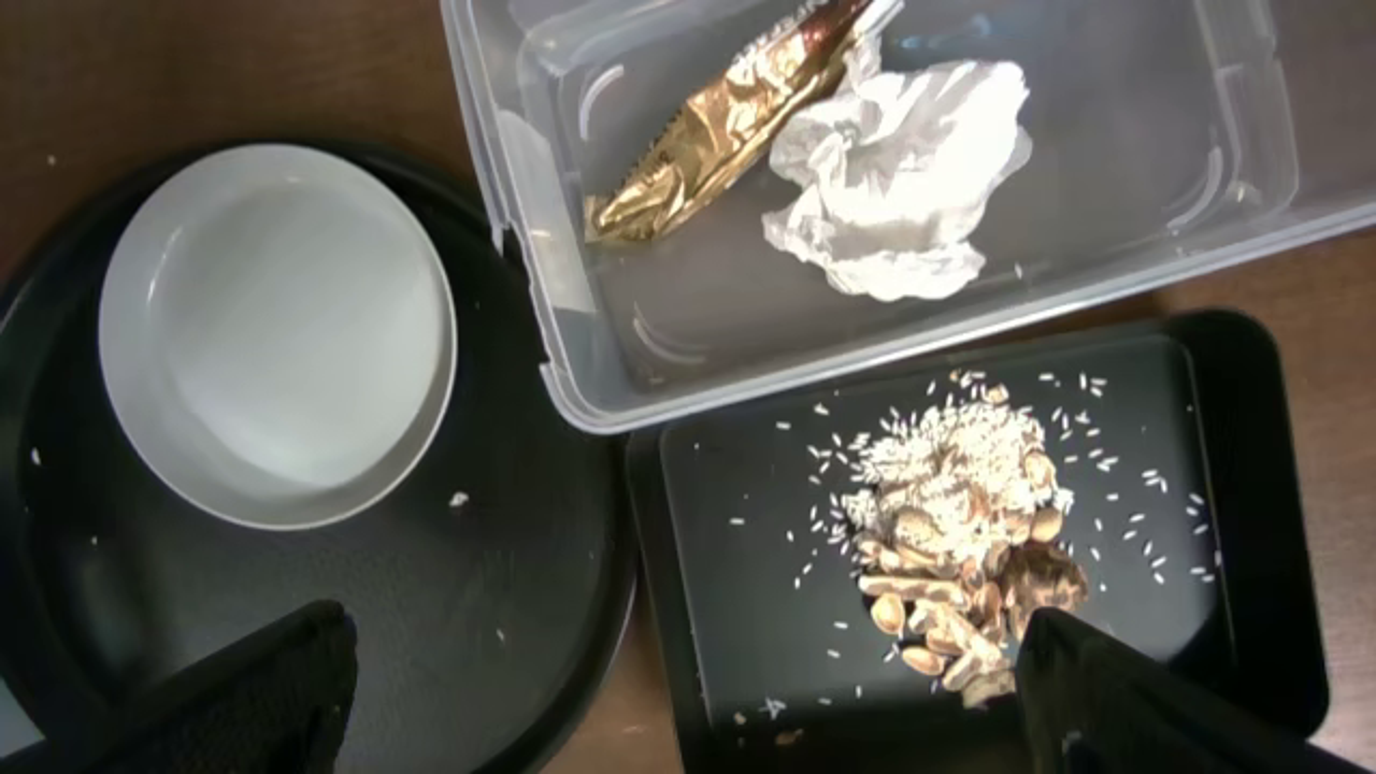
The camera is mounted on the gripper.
Query: Estimate the real-world distance between the tub near (1205,194) and the white napkin near (904,147).
Result: 15.4 centimeters
Query: Distance from the gold wrapper near (721,119) to the plate near (282,334)?
Result: 24.5 centimeters
Query: If I drew a straight line from the small black tray near (1183,409) to the round tray near (495,624), how long would it be?
Result: 34.5 centimeters
Query: How wide is the white napkin near (904,147), so I know how far to open the claw?
Result: 9.3 centimeters
Query: I'm trying to figure out if the white napkin near (904,147) or the plate near (282,334) is closer to the camera. Which?
Result: The white napkin
